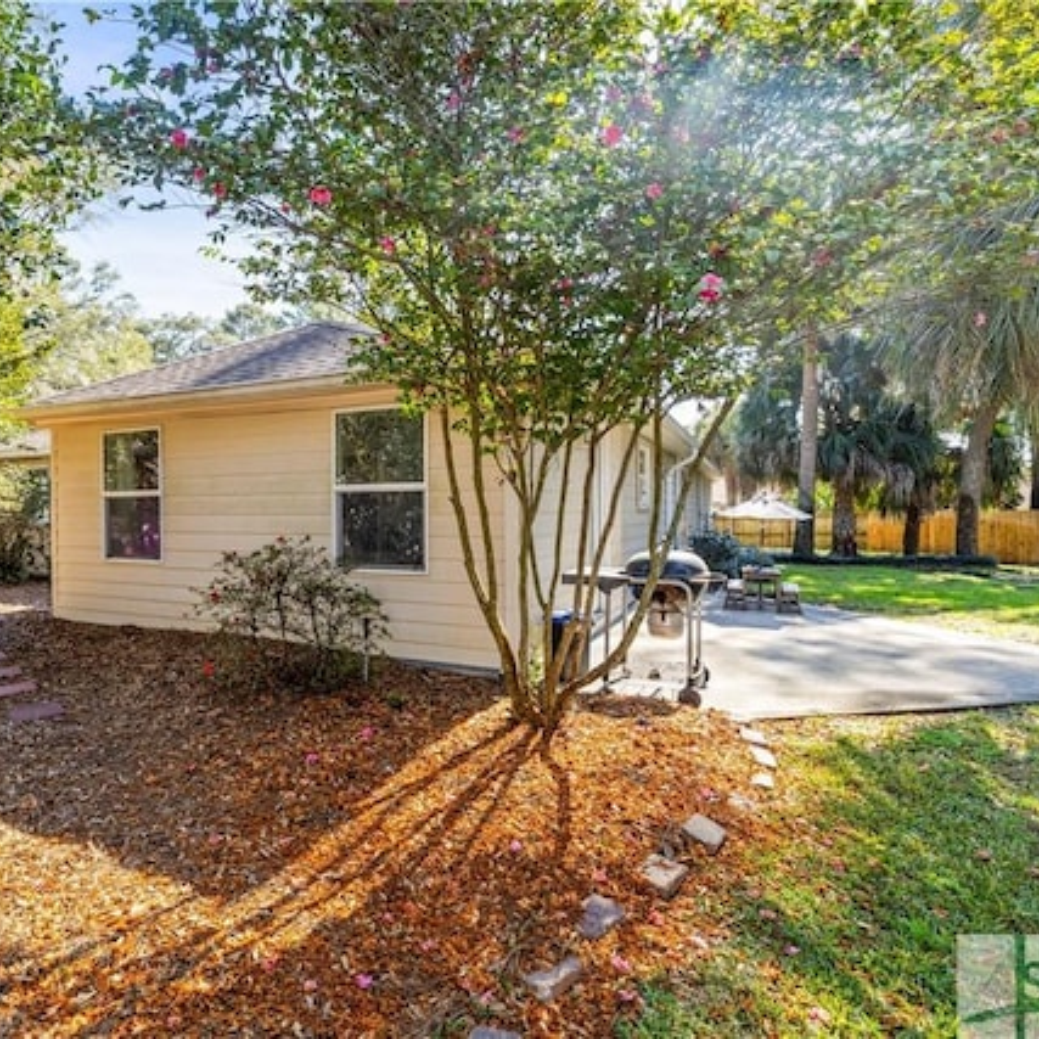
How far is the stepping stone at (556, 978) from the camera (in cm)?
255.2
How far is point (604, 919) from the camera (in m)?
2.906
